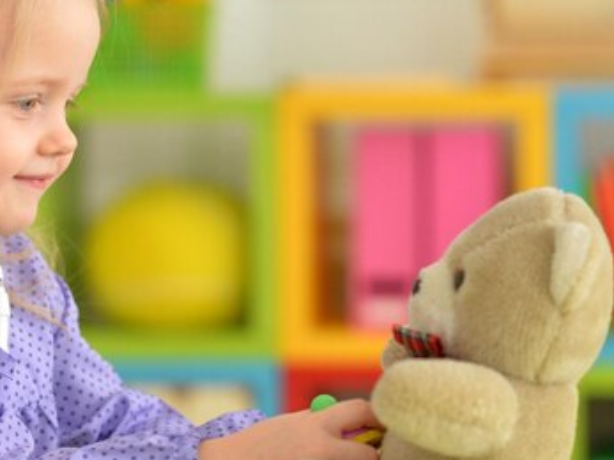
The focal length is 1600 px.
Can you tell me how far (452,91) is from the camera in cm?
251

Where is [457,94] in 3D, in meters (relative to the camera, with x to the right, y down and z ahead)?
(0.23, -0.21, 2.50)

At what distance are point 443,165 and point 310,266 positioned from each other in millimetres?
268

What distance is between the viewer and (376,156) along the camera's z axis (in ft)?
8.44

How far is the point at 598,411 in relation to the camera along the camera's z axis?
2.75m

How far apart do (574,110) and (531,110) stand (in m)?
0.07

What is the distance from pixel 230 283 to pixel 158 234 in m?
0.15

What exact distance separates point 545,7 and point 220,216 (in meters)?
0.61

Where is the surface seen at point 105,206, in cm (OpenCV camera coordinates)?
(-36, -4, 283)

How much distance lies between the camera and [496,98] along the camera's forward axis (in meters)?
2.50

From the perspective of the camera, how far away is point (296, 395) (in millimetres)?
2520

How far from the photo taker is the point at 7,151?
971 millimetres

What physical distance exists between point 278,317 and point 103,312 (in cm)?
31

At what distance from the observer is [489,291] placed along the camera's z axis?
0.78m

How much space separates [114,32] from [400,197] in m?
0.53

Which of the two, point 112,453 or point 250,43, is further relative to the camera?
point 250,43

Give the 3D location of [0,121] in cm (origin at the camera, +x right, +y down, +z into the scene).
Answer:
(-19, -7, 96)

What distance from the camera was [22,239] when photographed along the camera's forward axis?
1210 mm

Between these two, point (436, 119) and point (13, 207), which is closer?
point (13, 207)

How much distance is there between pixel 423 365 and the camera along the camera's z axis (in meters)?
0.75
